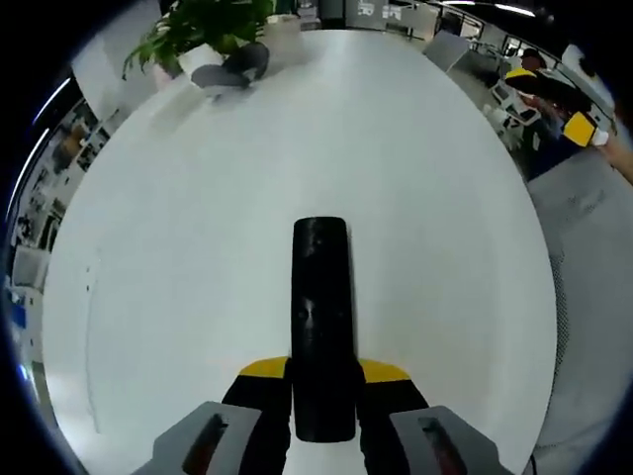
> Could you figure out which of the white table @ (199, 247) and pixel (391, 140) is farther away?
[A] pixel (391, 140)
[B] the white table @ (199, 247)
A
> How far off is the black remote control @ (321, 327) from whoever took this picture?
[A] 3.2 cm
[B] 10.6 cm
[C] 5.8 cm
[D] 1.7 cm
B
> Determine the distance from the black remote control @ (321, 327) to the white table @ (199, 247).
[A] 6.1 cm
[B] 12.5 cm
B
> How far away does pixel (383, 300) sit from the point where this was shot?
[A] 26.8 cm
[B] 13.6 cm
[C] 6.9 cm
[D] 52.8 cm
B
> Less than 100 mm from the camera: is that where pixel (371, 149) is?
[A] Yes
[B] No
B
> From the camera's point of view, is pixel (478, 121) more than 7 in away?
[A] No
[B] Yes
B
